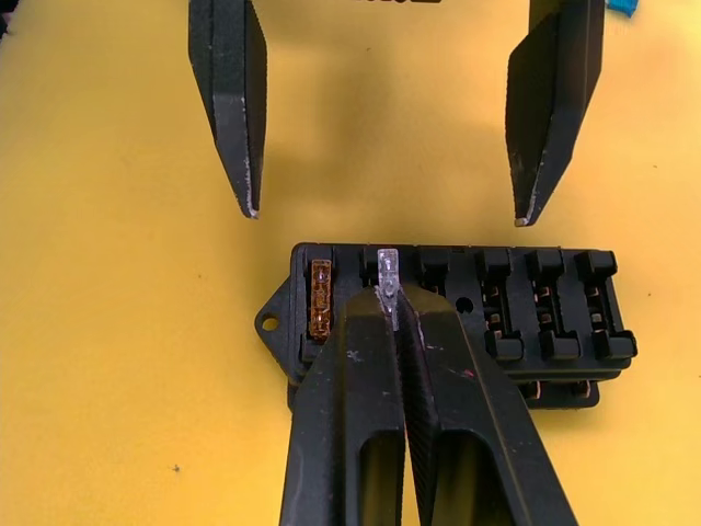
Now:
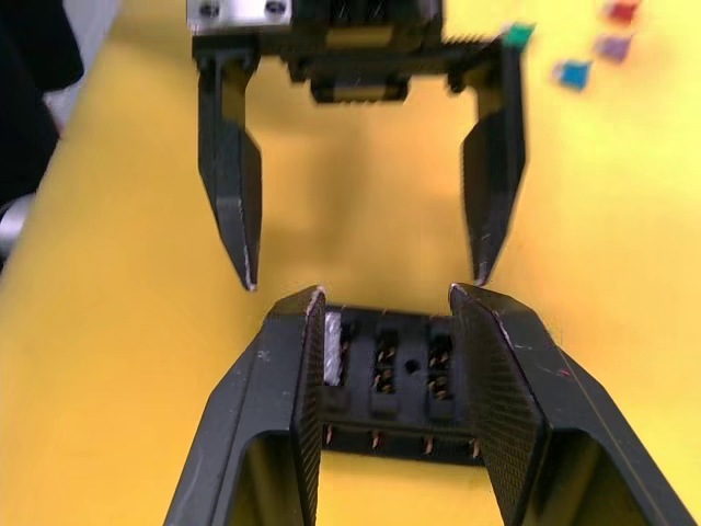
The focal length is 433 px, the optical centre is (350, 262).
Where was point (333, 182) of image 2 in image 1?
[347, 104]
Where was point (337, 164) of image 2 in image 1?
[352, 84]
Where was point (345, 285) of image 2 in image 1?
[362, 225]
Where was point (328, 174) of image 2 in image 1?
[340, 95]
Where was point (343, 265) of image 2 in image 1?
[359, 202]
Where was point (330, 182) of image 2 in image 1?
[343, 104]
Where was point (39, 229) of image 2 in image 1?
out of view
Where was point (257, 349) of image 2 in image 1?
on the gripper
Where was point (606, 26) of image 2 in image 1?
out of view
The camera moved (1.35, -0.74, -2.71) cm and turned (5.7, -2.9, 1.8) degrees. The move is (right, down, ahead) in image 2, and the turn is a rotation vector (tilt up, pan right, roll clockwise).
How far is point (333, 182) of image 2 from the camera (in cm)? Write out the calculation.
Same point in image 1: (347, 104)
Lens distortion: small
Without the rotation = (347, 104) rotated by (-5.7, 2.9, -1.8) degrees = (365, 151)
Disparity in x = 365 - 333 = 32 px
Pixels from centre = 365 - 350 = 15 px
Depth = (focal length * move right - pixels from centre * move ahead) / disparity = (433 * 1.35 - 15 * (-2.71)) / 32 = (584.55 - (-40.65)) / 32 = 625.2 / 32 = 19.5 cm
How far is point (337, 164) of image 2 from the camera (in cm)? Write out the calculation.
Same point in image 1: (352, 84)
Lens distortion: small
Without the rotation = (352, 84) rotated by (-5.7, 2.9, -1.8) degrees = (369, 132)
Disparity in x = 369 - 337 = 32 px
Pixels from centre = 369 - 350 = 19 px
Depth = (focal length * move right - pixels from centre * move ahead) / disparity = (433 * 1.35 - 19 * (-2.71)) / 32 = (584.55 - (-51.49)) / 32 = 636.04 / 32 = 19.9 cm
